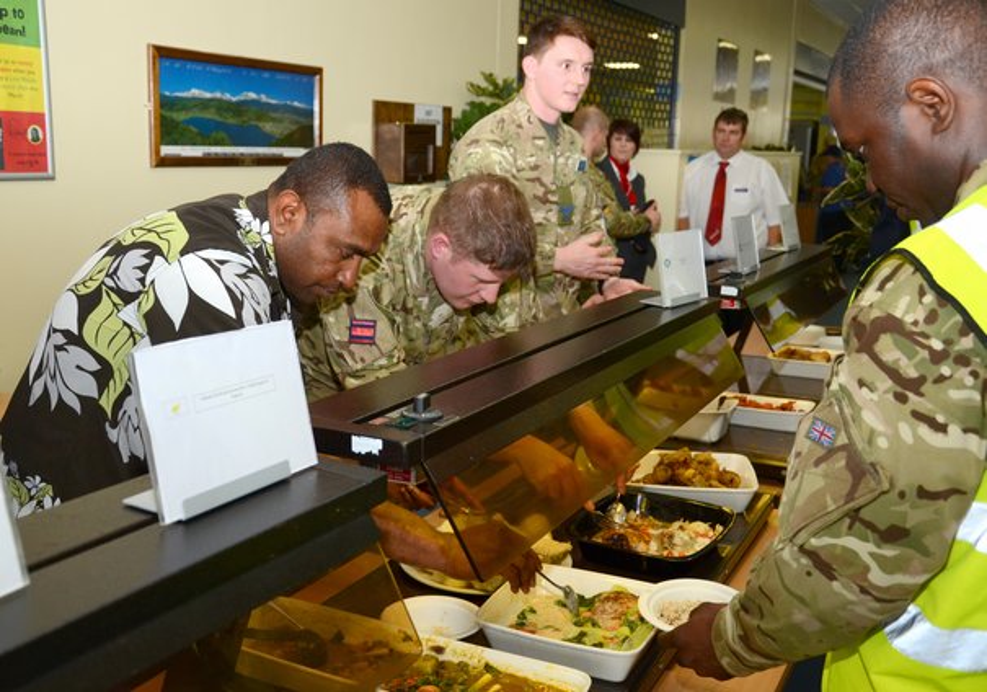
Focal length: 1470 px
(1) What would you say the width of the menu card holder near 221,418 is?
(A) 0.14 m (B) 0.24 m (C) 0.08 m (D) 0.42 m
Solution: B
(2) Estimate how far from the lens the black serving dish near 659,513 is.
(A) 1.61 m (B) 3.02 m
Solution: B
(3) Which one's further back, the menu card holder near 221,418 or the white serving bowl near 555,648?
(A) the menu card holder (B) the white serving bowl
Solution: B
